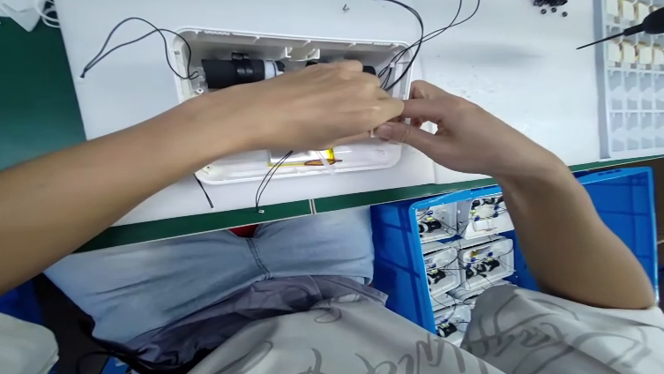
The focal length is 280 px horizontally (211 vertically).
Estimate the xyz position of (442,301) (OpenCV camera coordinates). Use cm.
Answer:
(27.2, 37.7, 73.1)

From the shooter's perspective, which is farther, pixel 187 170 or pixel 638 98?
pixel 638 98

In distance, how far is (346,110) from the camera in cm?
17.3

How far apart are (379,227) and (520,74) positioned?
42.8cm

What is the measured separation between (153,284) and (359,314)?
27.7 centimetres

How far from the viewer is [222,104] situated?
0.524 ft

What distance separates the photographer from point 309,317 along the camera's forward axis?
0.973 feet

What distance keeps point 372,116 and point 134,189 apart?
0.506 ft

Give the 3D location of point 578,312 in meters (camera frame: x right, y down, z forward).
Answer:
(0.213, 0.144, 0.265)

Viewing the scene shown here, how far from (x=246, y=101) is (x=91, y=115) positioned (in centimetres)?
11.9

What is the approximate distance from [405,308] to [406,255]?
17.3cm

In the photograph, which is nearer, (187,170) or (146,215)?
(187,170)

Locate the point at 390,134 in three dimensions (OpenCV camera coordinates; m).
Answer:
(0.049, -0.060, 0.241)

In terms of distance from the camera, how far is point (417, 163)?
0.301m

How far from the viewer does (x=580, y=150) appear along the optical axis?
0.436m

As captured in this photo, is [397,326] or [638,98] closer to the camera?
[397,326]

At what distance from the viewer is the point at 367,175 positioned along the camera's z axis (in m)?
0.274

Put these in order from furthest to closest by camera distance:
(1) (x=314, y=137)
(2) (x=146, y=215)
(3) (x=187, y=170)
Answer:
(2) (x=146, y=215) > (1) (x=314, y=137) > (3) (x=187, y=170)

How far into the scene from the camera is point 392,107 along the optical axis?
0.636 feet

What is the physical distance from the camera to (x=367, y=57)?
244 millimetres

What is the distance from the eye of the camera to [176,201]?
209mm

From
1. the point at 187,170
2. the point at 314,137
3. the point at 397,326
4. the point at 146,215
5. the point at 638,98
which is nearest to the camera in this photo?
the point at 187,170

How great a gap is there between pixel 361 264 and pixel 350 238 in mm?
61
